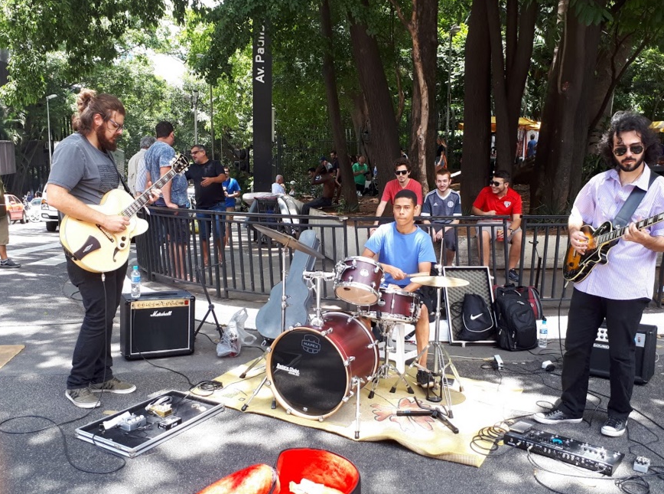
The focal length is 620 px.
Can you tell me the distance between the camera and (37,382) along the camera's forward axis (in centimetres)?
550

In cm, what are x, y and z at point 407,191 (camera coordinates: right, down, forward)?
(71, -52, 579)

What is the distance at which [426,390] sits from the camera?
5345mm

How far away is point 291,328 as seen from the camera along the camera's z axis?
4664 millimetres

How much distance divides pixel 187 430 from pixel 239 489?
4.46 ft

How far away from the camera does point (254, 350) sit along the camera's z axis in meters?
6.62

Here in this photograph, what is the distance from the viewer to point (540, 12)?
51.1 feet

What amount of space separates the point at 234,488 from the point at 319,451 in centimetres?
55

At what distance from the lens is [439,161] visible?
1575 cm

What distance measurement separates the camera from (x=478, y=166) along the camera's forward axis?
481 inches

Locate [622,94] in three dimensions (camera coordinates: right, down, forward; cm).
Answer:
(1501, -787, 3197)

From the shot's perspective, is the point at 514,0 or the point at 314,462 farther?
the point at 514,0

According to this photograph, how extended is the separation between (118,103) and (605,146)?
12.5 ft

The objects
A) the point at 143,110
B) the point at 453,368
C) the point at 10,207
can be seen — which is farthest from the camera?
the point at 143,110

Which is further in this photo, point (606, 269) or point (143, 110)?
point (143, 110)

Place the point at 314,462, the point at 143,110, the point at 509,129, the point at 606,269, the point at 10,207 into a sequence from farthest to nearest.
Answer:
1. the point at 143,110
2. the point at 10,207
3. the point at 509,129
4. the point at 606,269
5. the point at 314,462

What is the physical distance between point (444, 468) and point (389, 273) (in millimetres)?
1835

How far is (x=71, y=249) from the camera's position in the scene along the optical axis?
472cm

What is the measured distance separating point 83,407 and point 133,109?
53.3 m

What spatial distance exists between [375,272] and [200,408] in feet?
5.82

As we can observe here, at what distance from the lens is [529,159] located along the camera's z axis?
57.6ft

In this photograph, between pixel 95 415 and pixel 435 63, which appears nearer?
pixel 95 415

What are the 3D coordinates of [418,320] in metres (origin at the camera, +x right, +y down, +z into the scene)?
(0.81, 0.68, 5.74)
